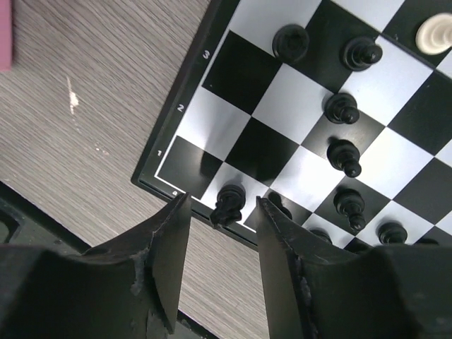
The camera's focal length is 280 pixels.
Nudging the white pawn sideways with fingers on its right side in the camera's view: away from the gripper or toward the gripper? Toward the gripper.
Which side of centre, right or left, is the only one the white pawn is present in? Right.
